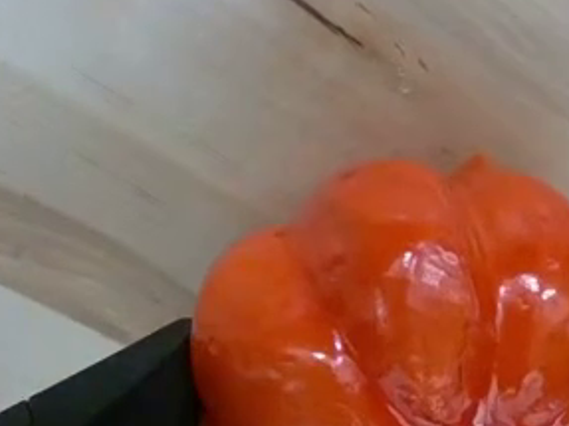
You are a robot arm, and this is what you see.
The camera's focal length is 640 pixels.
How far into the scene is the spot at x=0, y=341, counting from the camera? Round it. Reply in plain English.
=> That's 14 centimeters.
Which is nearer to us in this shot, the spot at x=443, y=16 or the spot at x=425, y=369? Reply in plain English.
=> Should be the spot at x=425, y=369.
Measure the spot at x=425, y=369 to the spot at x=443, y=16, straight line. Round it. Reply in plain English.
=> 6 centimeters
